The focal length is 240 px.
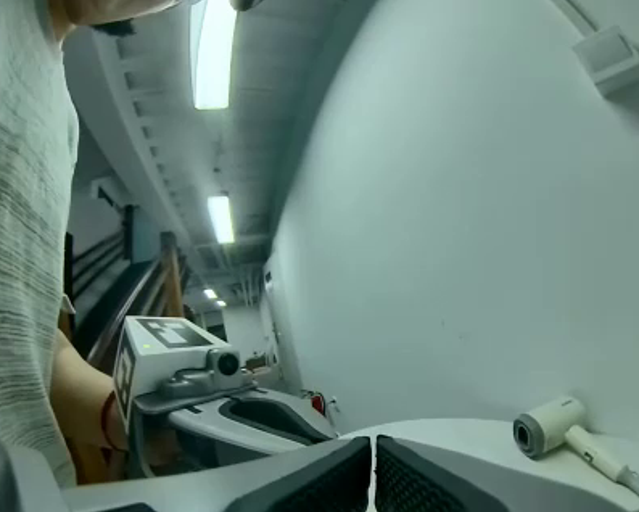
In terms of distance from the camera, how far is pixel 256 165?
231.8 cm

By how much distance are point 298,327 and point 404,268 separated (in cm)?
172.1

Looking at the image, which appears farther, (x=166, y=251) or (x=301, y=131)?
(x=166, y=251)

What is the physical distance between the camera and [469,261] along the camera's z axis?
1.525 ft

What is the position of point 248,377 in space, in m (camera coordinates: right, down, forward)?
(-0.067, 0.104, 0.201)

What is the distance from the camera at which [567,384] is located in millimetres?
234

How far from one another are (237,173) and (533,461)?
105.59 inches

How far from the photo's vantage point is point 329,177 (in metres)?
1.23

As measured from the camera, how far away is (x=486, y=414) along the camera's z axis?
385 millimetres

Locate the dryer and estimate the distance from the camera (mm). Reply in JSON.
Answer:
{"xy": [549, 427], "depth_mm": 192}

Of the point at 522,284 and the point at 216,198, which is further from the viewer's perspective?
the point at 216,198

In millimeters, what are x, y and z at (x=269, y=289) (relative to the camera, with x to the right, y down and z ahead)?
(-705, 446, 3444)

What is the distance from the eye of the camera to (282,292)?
2802 millimetres

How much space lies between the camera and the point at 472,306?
455mm

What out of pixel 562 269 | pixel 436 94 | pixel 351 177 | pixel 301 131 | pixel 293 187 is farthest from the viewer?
pixel 293 187

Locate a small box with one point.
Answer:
(607, 58)

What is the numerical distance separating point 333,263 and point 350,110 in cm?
69.8

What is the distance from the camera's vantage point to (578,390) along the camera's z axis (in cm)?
21.2

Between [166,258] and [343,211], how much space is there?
2.23m
